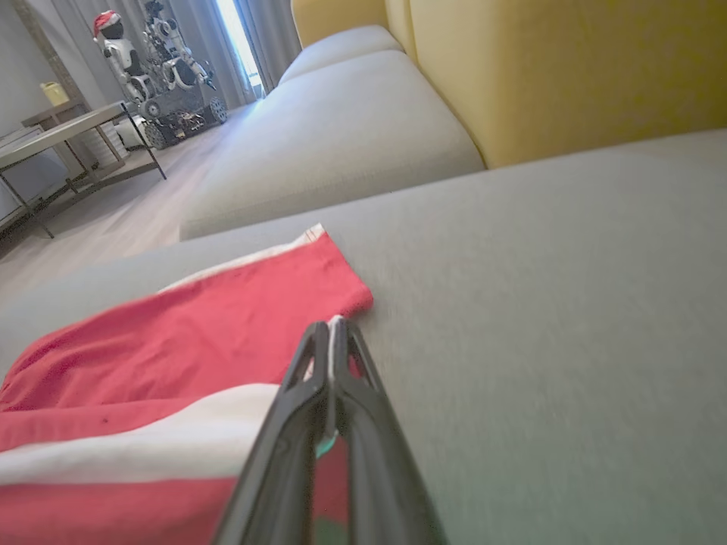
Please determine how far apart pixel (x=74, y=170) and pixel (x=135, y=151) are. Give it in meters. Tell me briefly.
Pixel (x=135, y=151) lies at a distance from pixel (x=74, y=170) of about 0.77 metres.
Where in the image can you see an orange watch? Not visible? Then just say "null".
null
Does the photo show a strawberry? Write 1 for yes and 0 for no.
0
